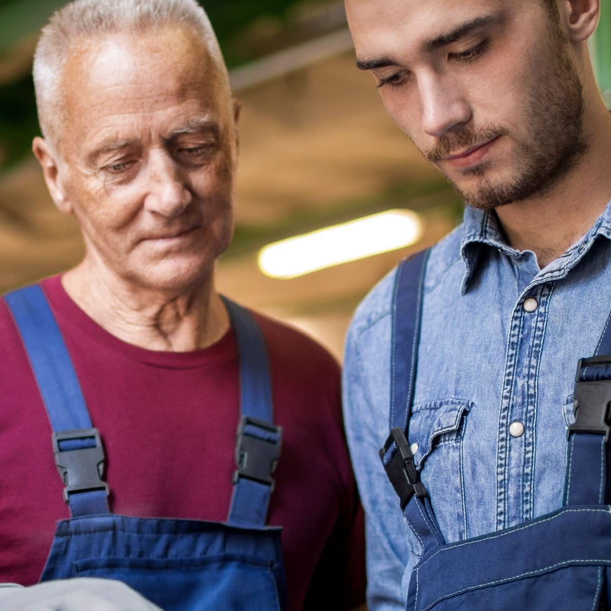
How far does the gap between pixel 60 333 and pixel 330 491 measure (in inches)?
20.8

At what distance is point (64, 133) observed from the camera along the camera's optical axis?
1.96m

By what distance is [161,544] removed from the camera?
5.63 feet

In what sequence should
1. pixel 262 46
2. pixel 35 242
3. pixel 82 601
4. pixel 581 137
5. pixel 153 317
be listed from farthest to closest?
pixel 35 242
pixel 262 46
pixel 153 317
pixel 581 137
pixel 82 601

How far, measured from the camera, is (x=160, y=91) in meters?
1.89

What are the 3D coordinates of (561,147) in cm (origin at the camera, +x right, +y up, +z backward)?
(33, 21, -147)

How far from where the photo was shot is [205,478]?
6.01 ft

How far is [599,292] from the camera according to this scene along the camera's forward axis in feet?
4.71

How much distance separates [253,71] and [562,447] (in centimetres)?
399

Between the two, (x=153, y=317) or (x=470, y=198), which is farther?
(x=153, y=317)

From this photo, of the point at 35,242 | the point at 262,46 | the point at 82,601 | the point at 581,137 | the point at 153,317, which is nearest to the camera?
the point at 82,601

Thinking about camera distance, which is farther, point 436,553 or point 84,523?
point 84,523

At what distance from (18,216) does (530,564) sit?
883 centimetres

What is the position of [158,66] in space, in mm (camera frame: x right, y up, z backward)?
(-242, 393, -1901)

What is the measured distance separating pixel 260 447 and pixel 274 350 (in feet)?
0.81

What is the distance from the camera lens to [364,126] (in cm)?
792

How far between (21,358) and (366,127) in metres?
6.35

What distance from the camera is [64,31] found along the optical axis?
1997mm

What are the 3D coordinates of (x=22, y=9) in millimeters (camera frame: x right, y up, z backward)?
(-1341, 1405, -5551)

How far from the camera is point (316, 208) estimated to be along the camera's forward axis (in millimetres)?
9927

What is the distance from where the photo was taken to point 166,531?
172 cm

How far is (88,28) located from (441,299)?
79 centimetres
